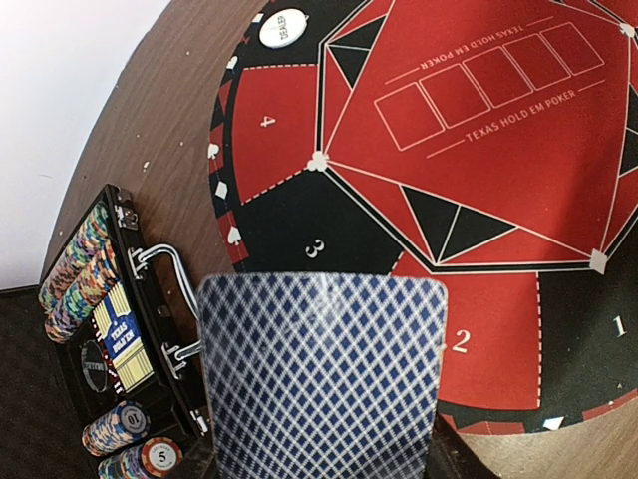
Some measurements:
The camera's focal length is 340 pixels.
Of the two, the blue-backed held card located at 324,374 and the open case located at 110,350, the farther is the open case.
Seen from the camera, the white button located at 279,30 lies at a depth of 0.265 m.
The surface at 73,268 lies at roughly 0.294 m from the camera.
As for the mat located at 518,180 and the surface at 83,174, the farther away is the surface at 83,174.
Along the camera's viewing axis, the surface at 357,157 is 0.229 m out.
Comparing how far the surface at 191,319 and the surface at 413,426 are from the camera, the nearer is the surface at 413,426.
The camera is separated from the surface at 348,232 by 0.227 m.
Looking through the camera, the surface at 564,405 is about 0.163 m away.
